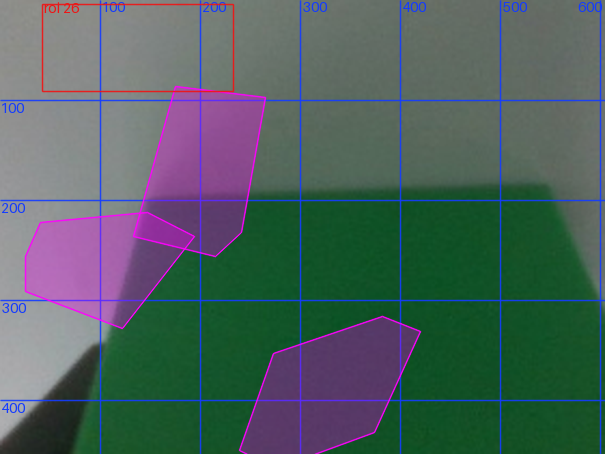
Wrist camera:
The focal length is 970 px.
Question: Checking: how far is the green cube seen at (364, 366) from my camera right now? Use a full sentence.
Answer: In camera coordinates, the green cube seen at (364, 366) has a depth of 99 mm.

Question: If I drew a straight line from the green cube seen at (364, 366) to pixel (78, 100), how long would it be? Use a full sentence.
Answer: Going straight from the green cube seen at (364, 366) to pixel (78, 100) covers 47 mm.

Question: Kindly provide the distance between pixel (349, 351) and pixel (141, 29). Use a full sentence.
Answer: In the real scene, pixel (349, 351) and pixel (141, 29) are separated by 43 mm, point to point.

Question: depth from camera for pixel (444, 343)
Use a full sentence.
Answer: The depth of pixel (444, 343) is 101 mm.

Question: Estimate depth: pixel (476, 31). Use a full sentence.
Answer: The estimated depth of pixel (476, 31) from the camera is 109 mm.

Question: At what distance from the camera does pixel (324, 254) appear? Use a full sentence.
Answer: Pixel (324, 254) is at a depth of 114 mm.

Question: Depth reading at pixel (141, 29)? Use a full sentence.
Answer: Pixel (141, 29) lies at roughly 110 mm from the camera.

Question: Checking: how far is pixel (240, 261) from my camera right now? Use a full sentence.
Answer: The scene depth at pixel (240, 261) is 113 mm.

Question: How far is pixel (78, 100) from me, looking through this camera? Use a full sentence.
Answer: Looking through the camera, pixel (78, 100) is about 116 mm away.

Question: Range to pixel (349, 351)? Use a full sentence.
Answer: In camera coordinates, pixel (349, 351) has a depth of 100 mm.

